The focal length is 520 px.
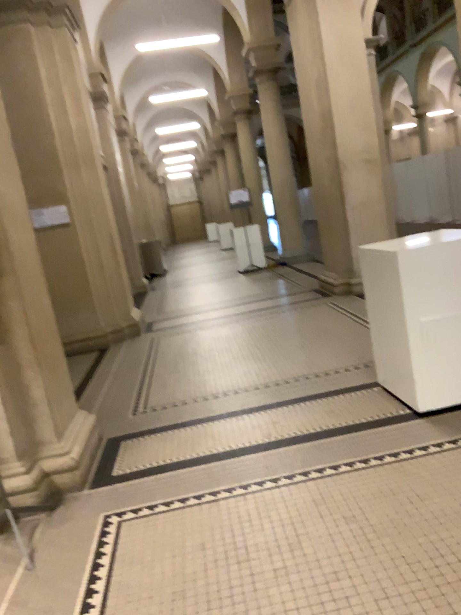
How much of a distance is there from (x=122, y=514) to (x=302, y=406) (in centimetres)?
143

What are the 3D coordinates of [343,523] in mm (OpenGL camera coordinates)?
(474, -923, -2191)

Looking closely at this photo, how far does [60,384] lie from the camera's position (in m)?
3.13

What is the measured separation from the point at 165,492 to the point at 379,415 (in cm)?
135

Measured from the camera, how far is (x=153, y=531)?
2.39 m

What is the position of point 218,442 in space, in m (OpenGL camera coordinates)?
(-0.08, -0.84, -3.20)

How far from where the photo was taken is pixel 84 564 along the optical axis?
2.24 metres

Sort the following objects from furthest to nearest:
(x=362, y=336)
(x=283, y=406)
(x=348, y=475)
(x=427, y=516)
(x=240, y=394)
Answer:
1. (x=362, y=336)
2. (x=240, y=394)
3. (x=283, y=406)
4. (x=348, y=475)
5. (x=427, y=516)

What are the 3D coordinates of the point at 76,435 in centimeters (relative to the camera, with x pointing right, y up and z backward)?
(-94, -78, -313)

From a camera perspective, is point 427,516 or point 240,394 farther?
point 240,394

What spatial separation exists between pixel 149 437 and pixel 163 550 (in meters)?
1.27

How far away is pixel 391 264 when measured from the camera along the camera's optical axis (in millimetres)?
3031

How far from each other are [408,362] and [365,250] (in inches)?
28.3

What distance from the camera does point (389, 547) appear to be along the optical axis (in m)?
2.00

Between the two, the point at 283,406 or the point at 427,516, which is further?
the point at 283,406

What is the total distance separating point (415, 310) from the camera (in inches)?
115

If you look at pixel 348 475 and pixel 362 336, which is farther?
pixel 362 336

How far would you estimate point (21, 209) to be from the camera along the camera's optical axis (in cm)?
299

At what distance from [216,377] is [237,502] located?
1978mm

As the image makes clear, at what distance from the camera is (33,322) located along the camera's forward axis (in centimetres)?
299

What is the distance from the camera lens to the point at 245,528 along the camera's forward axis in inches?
89.8

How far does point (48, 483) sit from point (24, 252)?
1.29 meters

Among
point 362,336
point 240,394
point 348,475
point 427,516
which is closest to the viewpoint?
point 427,516
